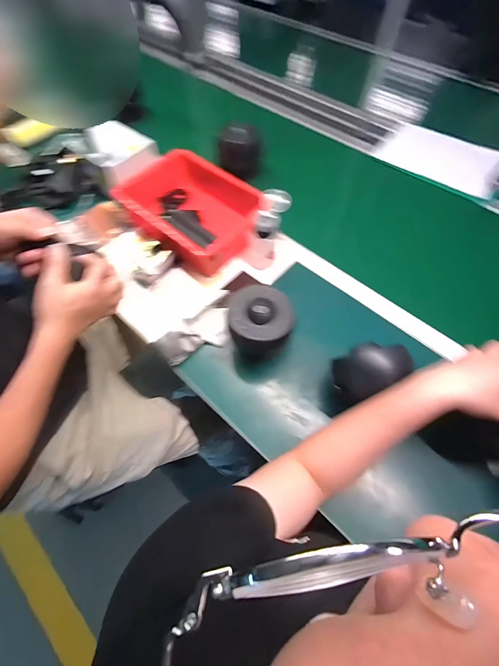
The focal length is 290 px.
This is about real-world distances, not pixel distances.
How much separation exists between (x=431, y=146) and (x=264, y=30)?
1175mm

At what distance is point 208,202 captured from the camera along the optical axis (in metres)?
0.697

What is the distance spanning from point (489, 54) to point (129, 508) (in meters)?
2.461

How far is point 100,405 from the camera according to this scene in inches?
21.15

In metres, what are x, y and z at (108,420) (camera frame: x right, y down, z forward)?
(-0.259, 0.162, 0.538)

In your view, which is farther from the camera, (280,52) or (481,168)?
(280,52)

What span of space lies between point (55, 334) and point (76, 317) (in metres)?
0.033

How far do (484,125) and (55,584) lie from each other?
7.181 feet

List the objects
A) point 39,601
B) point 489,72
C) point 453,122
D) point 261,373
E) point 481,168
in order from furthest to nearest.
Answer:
point 489,72 > point 453,122 > point 39,601 > point 481,168 > point 261,373

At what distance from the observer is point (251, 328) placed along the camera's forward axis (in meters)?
0.454

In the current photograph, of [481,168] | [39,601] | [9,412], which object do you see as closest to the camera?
[9,412]

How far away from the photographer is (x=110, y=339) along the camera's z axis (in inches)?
25.66

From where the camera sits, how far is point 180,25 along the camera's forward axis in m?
1.012

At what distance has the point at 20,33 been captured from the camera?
1257 mm

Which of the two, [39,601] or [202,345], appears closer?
[202,345]

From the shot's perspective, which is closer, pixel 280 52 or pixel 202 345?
pixel 202 345

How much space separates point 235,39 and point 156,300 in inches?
63.92

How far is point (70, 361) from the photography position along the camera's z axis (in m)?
0.551

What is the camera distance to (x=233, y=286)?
624 millimetres

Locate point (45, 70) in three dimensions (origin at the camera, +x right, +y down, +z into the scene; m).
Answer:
(-0.963, -1.239, 1.378)

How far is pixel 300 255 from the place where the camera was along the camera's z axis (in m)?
0.647

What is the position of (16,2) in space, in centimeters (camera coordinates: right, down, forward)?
(-96.1, -136.1, 120.1)

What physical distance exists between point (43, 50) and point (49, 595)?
221.3cm
